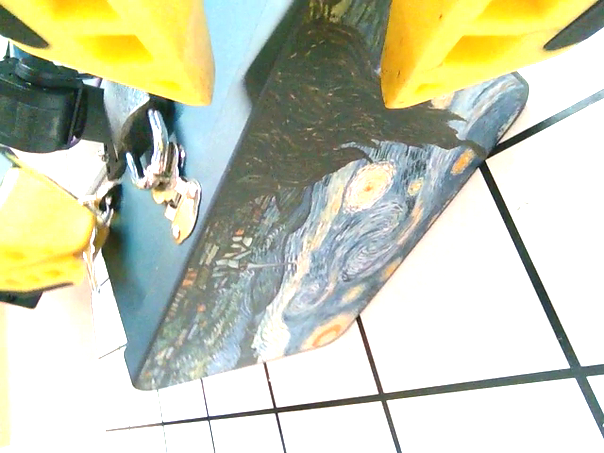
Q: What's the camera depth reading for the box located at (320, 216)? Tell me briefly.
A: Approximately 13.7 cm.
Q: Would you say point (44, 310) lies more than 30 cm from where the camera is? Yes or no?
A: Yes
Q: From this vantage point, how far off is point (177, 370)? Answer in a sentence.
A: Point (177, 370) sits about 15.6 cm away.
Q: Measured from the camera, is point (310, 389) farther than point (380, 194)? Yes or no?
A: Yes
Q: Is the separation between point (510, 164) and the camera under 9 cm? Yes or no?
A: No
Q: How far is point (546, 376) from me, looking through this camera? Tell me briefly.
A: Looks like 15.8 cm.
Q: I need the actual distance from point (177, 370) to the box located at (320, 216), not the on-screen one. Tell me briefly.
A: ~8.9 cm
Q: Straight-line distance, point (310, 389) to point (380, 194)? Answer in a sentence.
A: The distance is about 16.4 cm.
